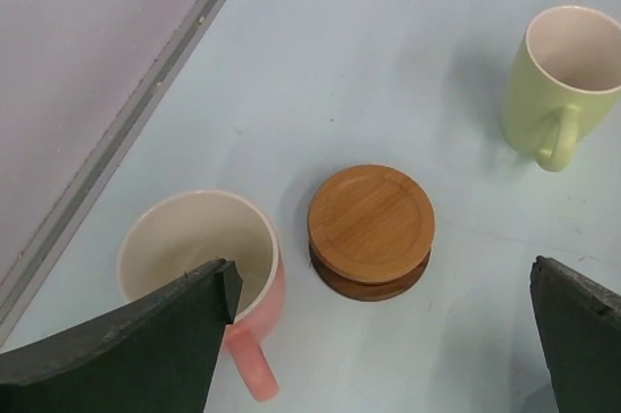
Please work out how wide the yellow-green mug at <576, 62> is. Answer in a sentence.
Answer:
I'd put it at 74 mm.
What's the biggest dimension of the yellow-green mug at <576, 62>? Tell me briefly.
Answer:
119 mm end to end.
How far would I have to move to get from the pink mug at <193, 228> to the brown coaster at <359, 291> in a straight line? Answer in a sentence.
Answer:
They're about 119 mm apart.
